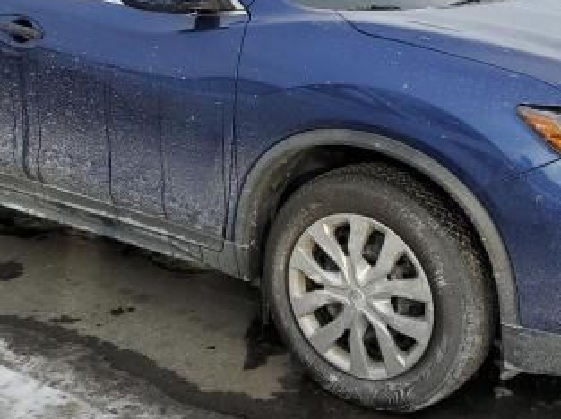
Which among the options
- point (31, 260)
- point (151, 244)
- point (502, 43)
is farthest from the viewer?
point (31, 260)

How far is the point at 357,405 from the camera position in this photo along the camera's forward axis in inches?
116

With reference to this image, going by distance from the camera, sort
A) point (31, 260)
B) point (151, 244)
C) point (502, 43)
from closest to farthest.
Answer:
point (502, 43), point (151, 244), point (31, 260)

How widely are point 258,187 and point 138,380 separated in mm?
766

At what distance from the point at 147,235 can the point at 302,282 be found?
2.17 ft

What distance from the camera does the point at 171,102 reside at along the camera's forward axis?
3043 mm

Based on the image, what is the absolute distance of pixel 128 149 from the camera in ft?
10.5

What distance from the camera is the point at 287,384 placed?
3.11 metres

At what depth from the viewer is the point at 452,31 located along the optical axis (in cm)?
274

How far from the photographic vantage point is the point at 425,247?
264cm

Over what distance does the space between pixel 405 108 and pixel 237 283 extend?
1562mm

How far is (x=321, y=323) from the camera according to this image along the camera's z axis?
2.98 m

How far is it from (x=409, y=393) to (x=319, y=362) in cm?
32

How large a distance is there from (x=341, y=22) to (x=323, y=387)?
3.84 ft

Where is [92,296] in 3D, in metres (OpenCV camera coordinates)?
(-0.76, 0.35, 3.75)

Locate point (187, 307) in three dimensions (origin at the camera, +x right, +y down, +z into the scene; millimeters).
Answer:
(-369, 384, 3687)

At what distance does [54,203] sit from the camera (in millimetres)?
3540

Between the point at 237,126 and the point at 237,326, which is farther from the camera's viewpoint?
the point at 237,326

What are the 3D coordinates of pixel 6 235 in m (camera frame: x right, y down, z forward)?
(-1.31, 0.12, 4.43)

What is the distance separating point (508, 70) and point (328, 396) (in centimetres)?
121

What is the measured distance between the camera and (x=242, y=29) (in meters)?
2.92

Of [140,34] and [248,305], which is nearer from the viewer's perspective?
[140,34]

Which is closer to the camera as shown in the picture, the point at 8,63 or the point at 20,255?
the point at 8,63
